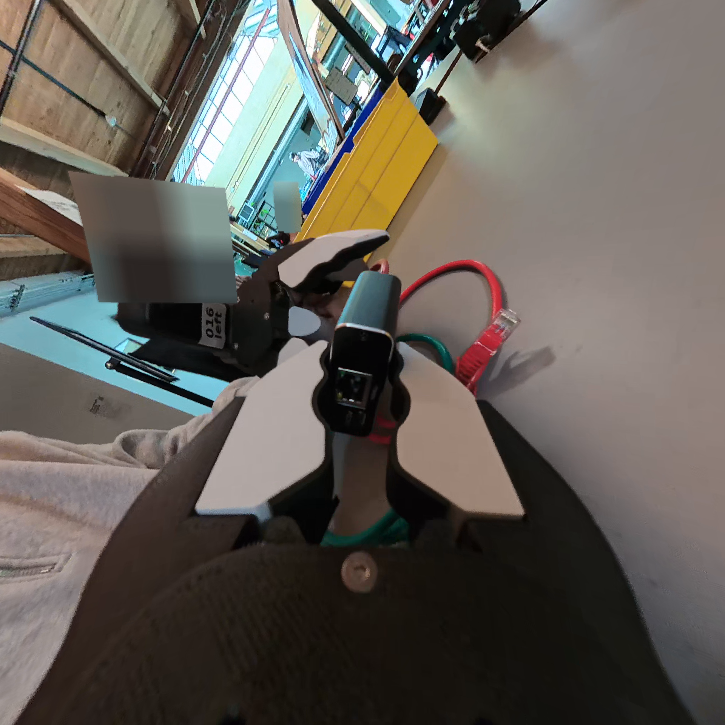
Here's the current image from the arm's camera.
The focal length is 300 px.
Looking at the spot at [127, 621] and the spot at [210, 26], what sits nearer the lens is the spot at [127, 621].
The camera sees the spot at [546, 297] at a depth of 168 mm.
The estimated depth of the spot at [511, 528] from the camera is 61 mm.
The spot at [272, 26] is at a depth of 4842 mm.
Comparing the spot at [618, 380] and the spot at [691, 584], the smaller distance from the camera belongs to the spot at [691, 584].
